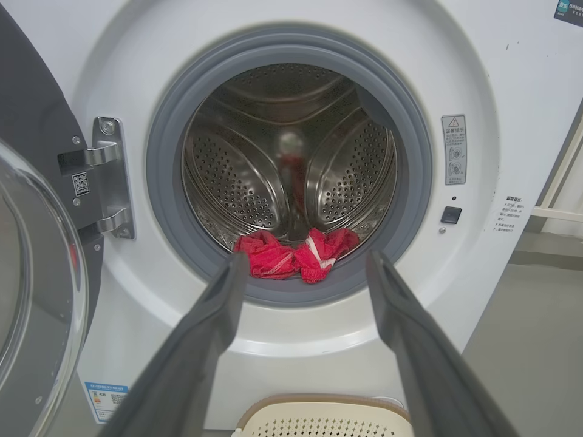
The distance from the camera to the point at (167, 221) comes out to 34.9 centimeters.
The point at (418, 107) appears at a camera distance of 30.0 centimeters.
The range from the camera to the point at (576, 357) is 73.1 centimeters.
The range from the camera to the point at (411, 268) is 38.5 centimeters.
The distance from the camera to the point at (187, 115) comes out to 29.8 centimeters.
